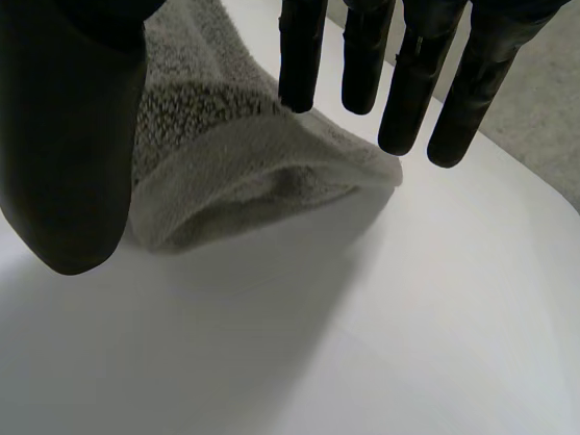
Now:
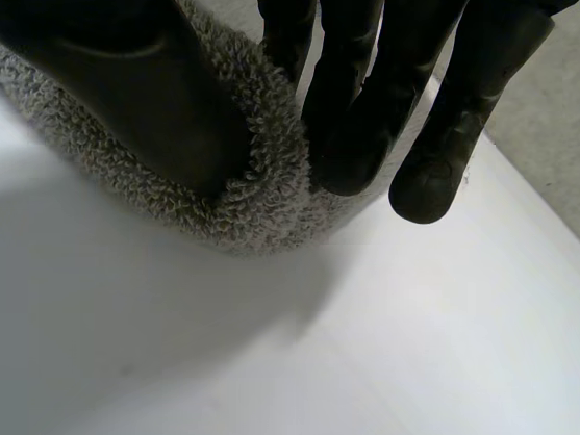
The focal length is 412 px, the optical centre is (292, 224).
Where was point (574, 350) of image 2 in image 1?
[469, 218]
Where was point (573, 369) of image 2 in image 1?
[466, 232]
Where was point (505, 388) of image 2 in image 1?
[390, 249]
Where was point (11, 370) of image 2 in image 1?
out of view
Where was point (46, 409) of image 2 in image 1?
out of view
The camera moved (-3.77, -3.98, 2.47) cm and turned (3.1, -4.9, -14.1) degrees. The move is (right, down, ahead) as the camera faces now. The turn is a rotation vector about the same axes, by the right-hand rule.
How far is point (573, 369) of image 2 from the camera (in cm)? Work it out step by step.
Same point in image 1: (466, 232)
Lens distortion: small
Corrected for the turn = (466, 232) rotated by (-3.1, 4.9, 14.1) degrees = (499, 304)
Parallax in x = 499 - 573 = -74 px
Pixels from centre = 499 - 292 = 207 px
Depth = (focal length * move right - pixels from centre * move ahead) / parallax = (412 * (-3.77) - 207 * 2.47) / (-74) = (-1553.24 - 511.29) / (-74) = -2064.53 / (-74) = 27.9 cm
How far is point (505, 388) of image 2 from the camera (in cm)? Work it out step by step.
Same point in image 1: (390, 249)
Lens distortion: small
Corrected for the turn = (390, 249) rotated by (-3.1, 4.9, 14.1) degrees = (416, 300)
Parallax in x = 416 - 505 = -89 px
Pixels from centre = 416 - 292 = 124 px
Depth = (focal length * move right - pixels from centre * move ahead) / parallax = (412 * (-3.77) - 124 * 2.47) / (-89) = (-1553.24 - 306.28) / (-89) = -1859.52 / (-89) = 20.9 cm
